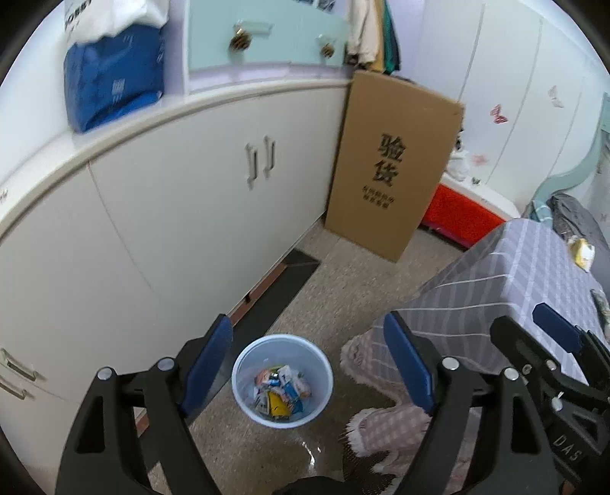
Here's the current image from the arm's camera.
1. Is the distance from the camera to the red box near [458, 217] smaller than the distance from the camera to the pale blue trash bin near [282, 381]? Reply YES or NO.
NO.
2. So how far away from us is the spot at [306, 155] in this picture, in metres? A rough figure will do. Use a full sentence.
Relative to the camera, the spot at [306, 155] sits at a depth of 0.76 metres.
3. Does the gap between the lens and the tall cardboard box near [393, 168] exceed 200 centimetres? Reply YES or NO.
NO.
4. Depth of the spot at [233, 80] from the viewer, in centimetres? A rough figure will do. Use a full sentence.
The spot at [233, 80] lies at roughly 45 centimetres from the camera.
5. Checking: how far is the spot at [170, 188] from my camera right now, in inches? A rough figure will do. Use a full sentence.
Looking through the camera, the spot at [170, 188] is about 14 inches away.
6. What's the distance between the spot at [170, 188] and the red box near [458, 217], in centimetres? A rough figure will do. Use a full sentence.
A string stretched from the spot at [170, 188] to the red box near [458, 217] would measure 137 centimetres.
